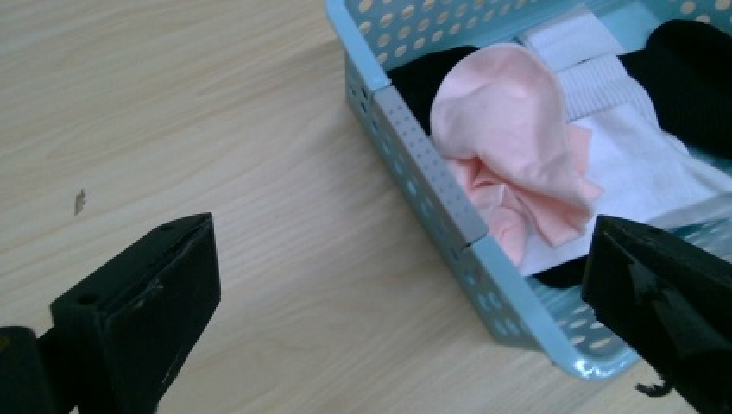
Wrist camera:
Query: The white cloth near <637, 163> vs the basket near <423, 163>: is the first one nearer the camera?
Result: No
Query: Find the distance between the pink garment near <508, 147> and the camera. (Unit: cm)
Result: Looks like 20.5 centimetres.
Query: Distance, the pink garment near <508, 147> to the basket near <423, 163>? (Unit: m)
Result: ~0.073 metres
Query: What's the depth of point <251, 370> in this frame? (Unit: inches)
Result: Around 8.1 inches.
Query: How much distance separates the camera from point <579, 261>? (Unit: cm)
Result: That's 22.1 centimetres.
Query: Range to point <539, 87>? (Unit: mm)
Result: Somewhere near 228 millimetres.
